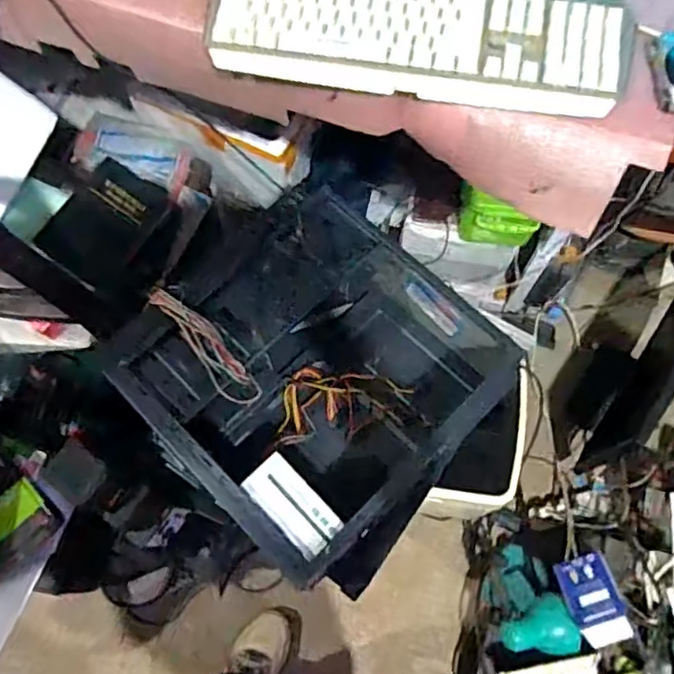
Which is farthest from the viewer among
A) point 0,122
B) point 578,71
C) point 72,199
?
point 72,199

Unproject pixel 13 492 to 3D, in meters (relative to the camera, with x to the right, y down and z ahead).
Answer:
(-0.464, 0.223, 0.893)

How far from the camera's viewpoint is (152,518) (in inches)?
39.69

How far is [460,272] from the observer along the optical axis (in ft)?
4.364

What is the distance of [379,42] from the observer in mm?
614

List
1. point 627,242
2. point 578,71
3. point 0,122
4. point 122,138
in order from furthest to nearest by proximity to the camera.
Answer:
point 627,242, point 122,138, point 0,122, point 578,71

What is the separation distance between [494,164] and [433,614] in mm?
940

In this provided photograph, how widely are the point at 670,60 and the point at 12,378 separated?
1187 mm

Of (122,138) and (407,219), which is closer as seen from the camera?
(122,138)

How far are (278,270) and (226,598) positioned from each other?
0.771 m

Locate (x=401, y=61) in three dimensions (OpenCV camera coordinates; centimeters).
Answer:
(6.4, -27.2, 61.2)

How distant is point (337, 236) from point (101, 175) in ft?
1.330

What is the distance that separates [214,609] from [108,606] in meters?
0.207

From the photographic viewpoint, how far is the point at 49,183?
3.068ft

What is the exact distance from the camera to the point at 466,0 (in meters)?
0.616

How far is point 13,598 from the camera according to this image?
3.189 ft

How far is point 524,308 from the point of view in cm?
137.6

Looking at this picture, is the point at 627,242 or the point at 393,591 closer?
the point at 393,591

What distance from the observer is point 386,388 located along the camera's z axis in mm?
916

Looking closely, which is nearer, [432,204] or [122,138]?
[122,138]

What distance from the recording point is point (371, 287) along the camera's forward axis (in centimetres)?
96.4

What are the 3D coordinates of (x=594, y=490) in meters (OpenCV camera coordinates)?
(0.519, 0.310, 1.252)

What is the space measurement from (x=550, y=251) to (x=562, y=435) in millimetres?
407
